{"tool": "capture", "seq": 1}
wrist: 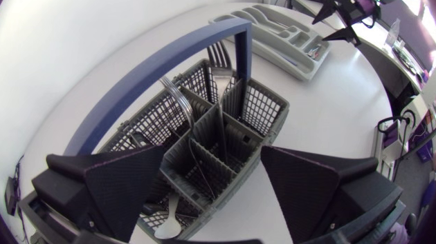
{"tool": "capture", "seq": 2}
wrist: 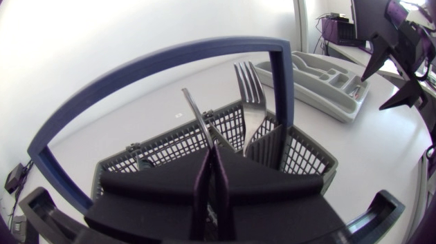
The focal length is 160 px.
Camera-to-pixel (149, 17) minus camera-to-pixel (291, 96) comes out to 35.2 cm.
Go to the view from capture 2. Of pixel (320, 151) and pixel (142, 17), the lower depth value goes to pixel (320, 151).
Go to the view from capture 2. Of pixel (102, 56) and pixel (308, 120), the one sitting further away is pixel (102, 56).
